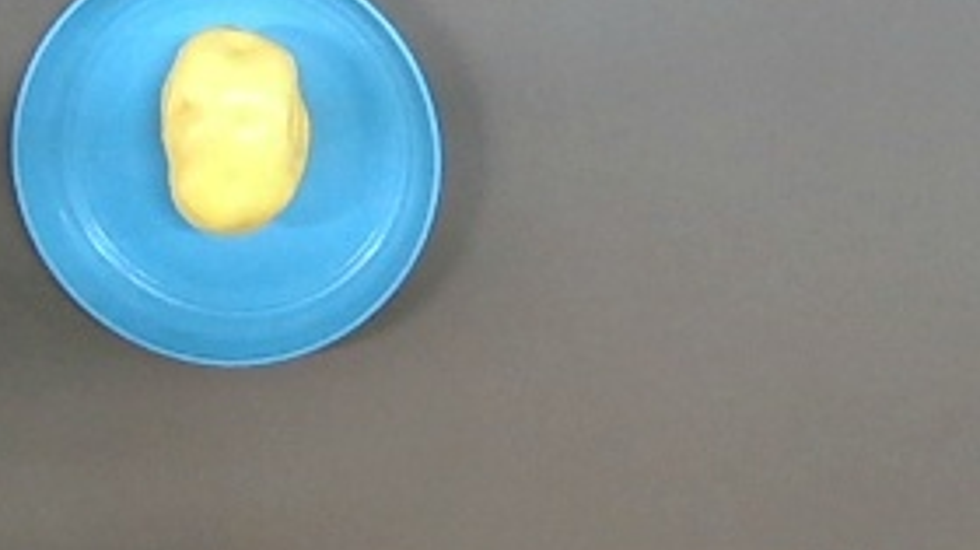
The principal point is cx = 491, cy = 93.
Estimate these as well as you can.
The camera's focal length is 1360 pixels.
Prompt: Tell me the x, y and z of the yellow potato as seen from the camera, in inches, with x right, y down, z forward.
Response: (-4.3, 0.5, 23.1)

